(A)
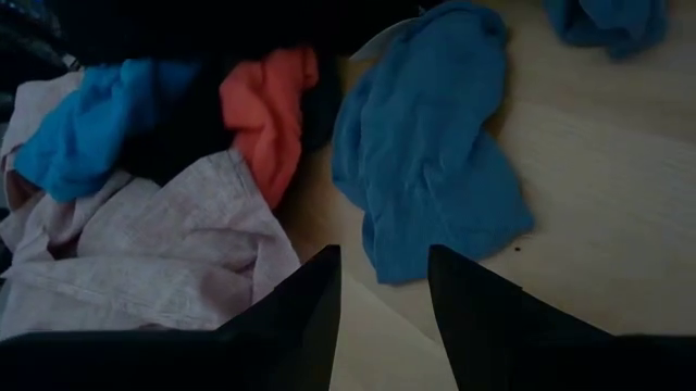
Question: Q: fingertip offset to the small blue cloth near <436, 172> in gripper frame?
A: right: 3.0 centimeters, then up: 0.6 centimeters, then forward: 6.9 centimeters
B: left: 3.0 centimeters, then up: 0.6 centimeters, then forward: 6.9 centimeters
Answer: A

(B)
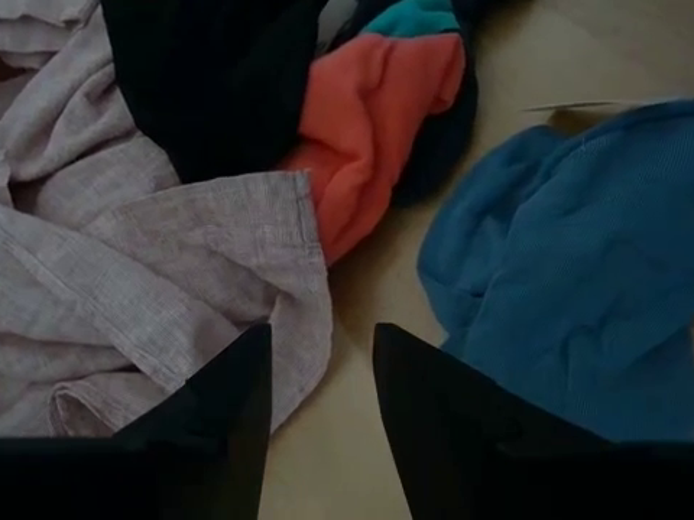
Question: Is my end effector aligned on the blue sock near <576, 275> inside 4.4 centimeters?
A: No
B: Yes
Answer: A

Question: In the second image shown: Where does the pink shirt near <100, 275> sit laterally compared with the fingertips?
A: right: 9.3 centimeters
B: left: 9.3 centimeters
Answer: B

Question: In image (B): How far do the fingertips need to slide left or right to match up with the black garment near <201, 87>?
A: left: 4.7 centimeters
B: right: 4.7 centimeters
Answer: A

